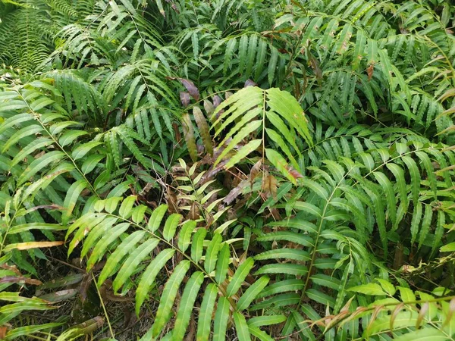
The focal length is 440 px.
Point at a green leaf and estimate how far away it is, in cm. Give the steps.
Pixel: (169, 297)
Endpoints: (153, 336), (184, 260)
Size in the image = √((184 - 153)² + (336 - 260)²) = 82 px
True size ≈ 20.6 cm
Distance from the camera = focal length × true size / size in the image = 440 × 20.6 / 82 = 110.5 cm
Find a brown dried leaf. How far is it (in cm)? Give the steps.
Pixel: (189, 136)
Endpoints: (185, 112), (195, 161)
Size in the image = √((195 - 185)² + (161 - 112)²) = 50 px
True size ≈ 17.5 cm
Distance from the camera = focal length × true size / size in the image = 440 × 17.5 / 50 = 154.0 cm
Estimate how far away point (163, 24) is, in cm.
201.8
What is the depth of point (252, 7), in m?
1.791
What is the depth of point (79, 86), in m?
1.590
